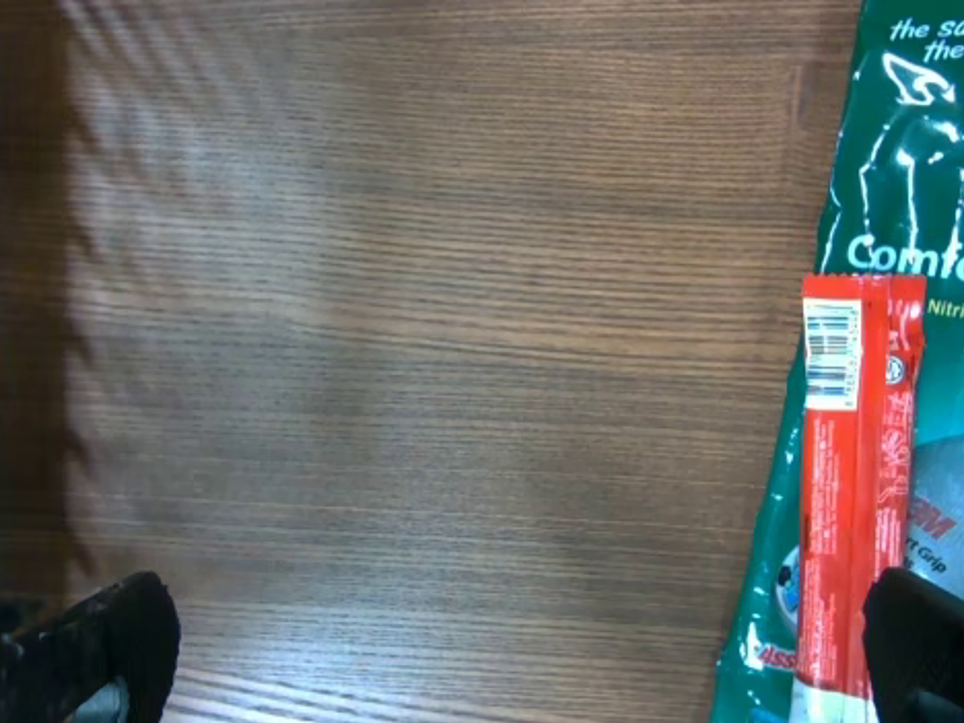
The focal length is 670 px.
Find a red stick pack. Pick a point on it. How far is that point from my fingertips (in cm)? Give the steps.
Where the fingertips would meet: pixel (518, 609), depth ≈ 9.5 cm
Red stick pack: pixel (859, 307), depth ≈ 19.1 cm
Forward = object depth − fingertip depth = 19.1 − 9.5 = 9.6 cm
Right of the fingertips ≈ 9.7 cm
Down from the fingertips ≈ -5.2 cm
Total distance = √(forward² + right² + down²) = √(9.6² + 9.7² + (-5.2)²) = 14.6 cm
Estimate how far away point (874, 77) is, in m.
0.194
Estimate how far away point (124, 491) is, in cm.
23.5
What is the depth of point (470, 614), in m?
0.226
